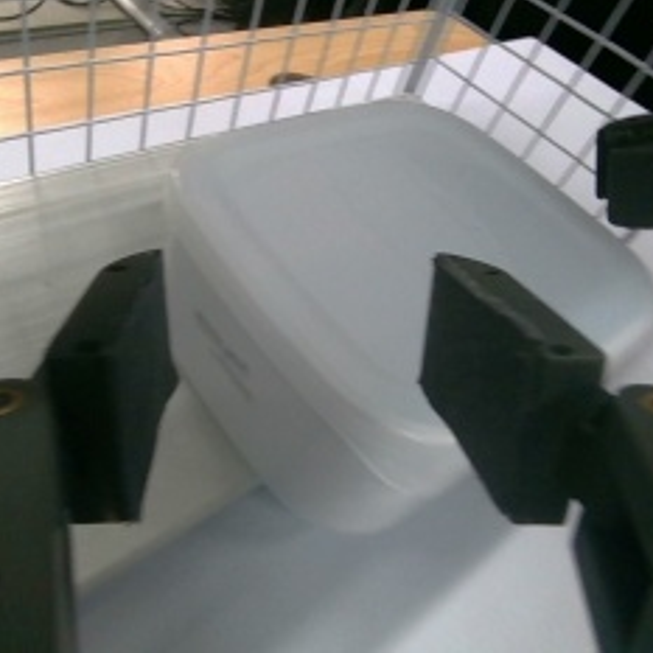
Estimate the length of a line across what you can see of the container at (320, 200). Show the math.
Physical size ≈ 13.8 cm
Edges: (204, 405), (520, 163)
Size in the image = √((520 - 204)² + (405 - 163)²) = 398 px
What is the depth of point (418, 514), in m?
0.203
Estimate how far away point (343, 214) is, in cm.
17.1
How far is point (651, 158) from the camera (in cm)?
17.0
